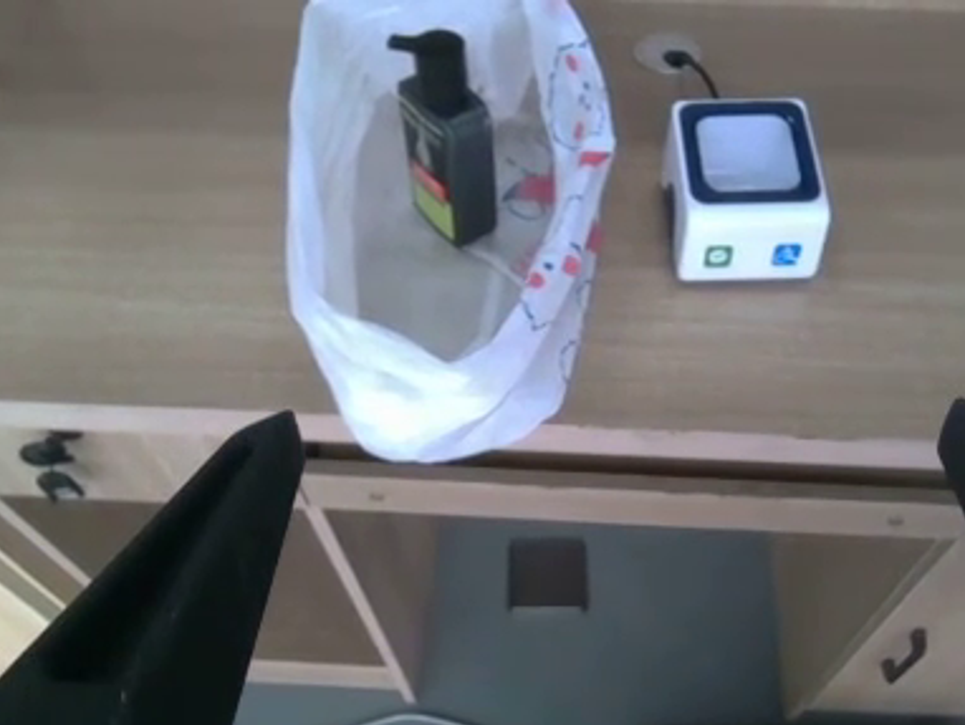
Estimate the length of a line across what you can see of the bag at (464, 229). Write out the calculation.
True span ≈ 17.6 cm
Opposite edges: (289, 226), (598, 233)
Apparent span = √((598 - 289)² + (233 - 226)²) = 309 px
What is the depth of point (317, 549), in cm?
109.9
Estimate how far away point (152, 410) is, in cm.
50.5
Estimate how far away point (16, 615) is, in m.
0.854
